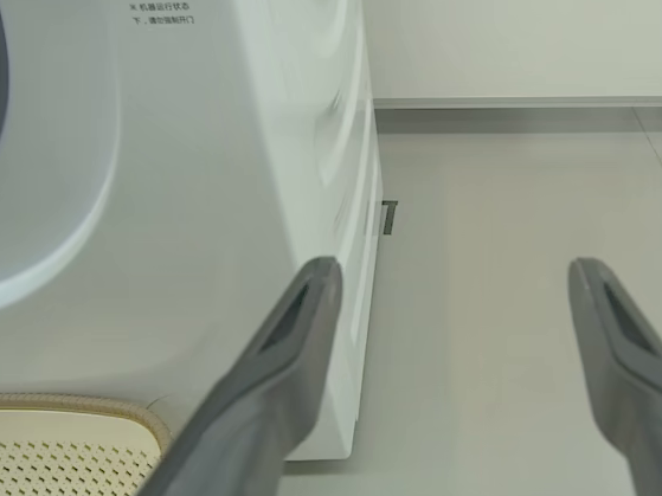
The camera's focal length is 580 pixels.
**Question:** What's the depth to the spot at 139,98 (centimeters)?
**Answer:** roughly 31.2 centimeters

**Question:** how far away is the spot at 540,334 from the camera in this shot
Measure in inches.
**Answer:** roughly 24.4 inches

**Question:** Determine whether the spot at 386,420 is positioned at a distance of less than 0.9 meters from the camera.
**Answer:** yes

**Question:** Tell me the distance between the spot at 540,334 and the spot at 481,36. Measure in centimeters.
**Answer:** roughly 46.2 centimeters

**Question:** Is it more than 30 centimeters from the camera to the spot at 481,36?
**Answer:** yes

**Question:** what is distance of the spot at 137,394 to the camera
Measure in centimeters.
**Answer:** roughly 46.5 centimeters

